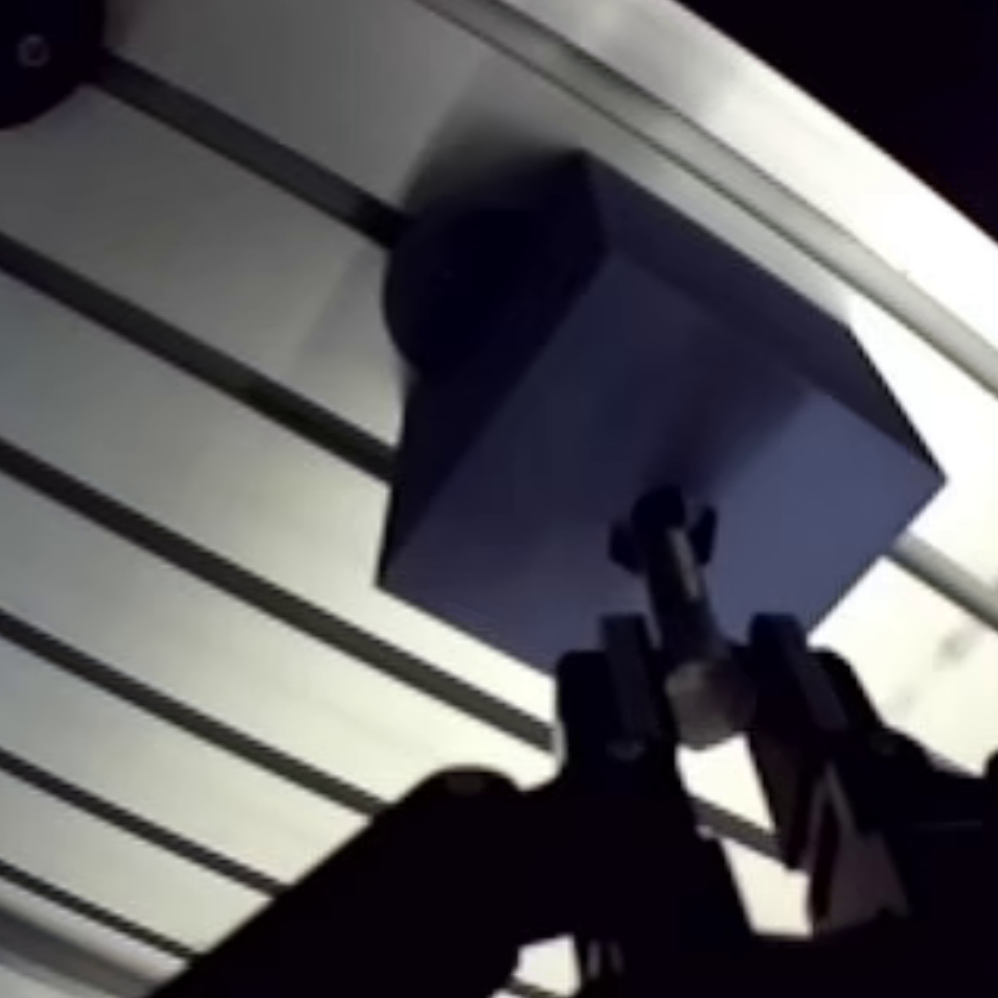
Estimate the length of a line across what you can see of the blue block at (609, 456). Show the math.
Real size ≈ 8.9 cm
Edge pixels: (489, 642), (739, 258)
Size in pixels = √((739 − 489)² + (642 − 258)²) = 458 px
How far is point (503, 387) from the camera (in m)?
0.20
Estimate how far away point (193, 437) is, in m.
0.28
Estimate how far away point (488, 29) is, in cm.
23.3
